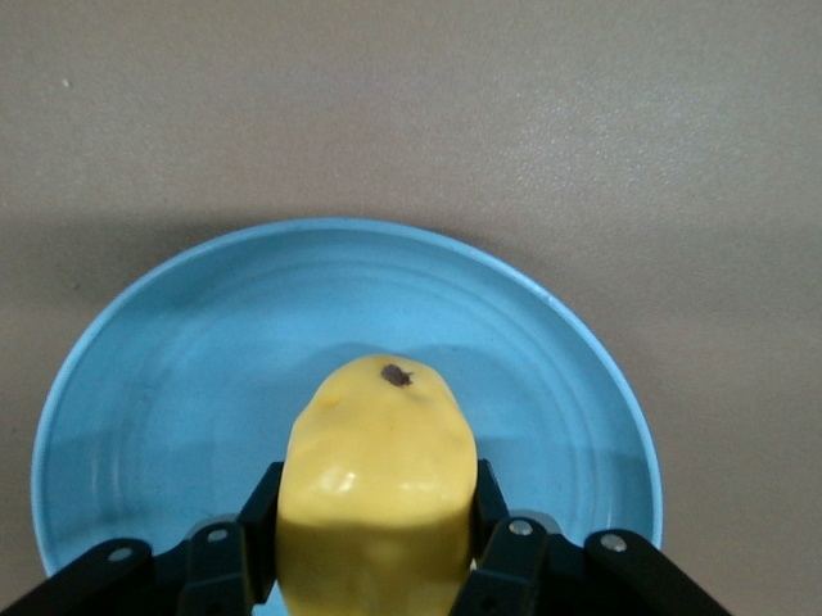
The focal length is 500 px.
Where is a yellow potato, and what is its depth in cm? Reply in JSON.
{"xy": [376, 496], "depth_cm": 11.5}
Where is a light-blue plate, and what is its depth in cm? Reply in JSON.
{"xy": [166, 385], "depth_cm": 16.5}
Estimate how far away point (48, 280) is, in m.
0.170
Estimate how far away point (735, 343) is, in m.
0.165
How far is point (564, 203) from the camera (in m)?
0.158
